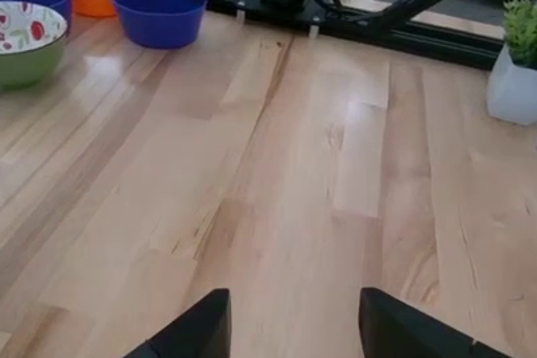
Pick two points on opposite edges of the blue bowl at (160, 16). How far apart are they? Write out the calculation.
True size ≈ 9.7 cm
Edges: (122, 21), (201, 21)
Size in pixels = 201 - 122 = 79 px
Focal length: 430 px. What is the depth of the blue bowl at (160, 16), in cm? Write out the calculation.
Distance = focal length × true size / size in pixels = 430 × 9.7 / 79 = 52.8 cm
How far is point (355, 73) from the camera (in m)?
0.56
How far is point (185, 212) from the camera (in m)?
0.36
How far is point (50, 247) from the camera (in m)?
0.32
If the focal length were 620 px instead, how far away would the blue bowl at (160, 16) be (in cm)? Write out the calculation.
Distance = focal length × true size / size in pixels = 620 × 9.7 / 79 = 76.1 cm
